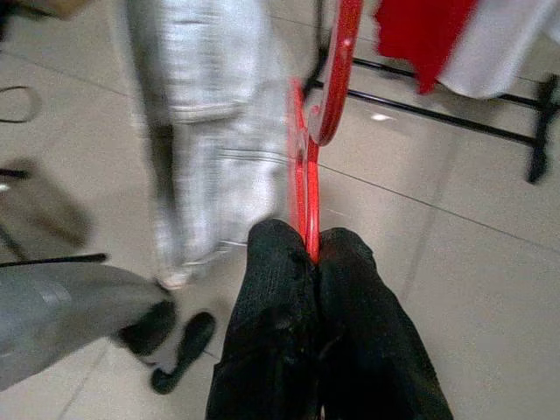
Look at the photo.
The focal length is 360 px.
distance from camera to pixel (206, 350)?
The camera is 765mm from pixel (206, 350).
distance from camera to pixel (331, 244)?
The camera is 84mm from pixel (331, 244).
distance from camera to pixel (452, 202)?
The camera is 872mm from pixel (452, 202).
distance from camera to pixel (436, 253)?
The camera is 816mm from pixel (436, 253).
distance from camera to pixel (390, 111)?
The camera is 1014mm from pixel (390, 111).
